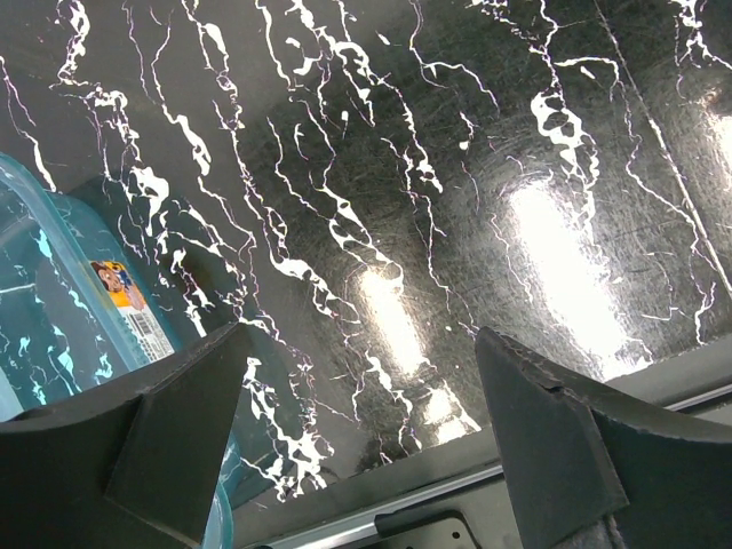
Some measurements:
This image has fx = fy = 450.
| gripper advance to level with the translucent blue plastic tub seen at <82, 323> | 15 centimeters |
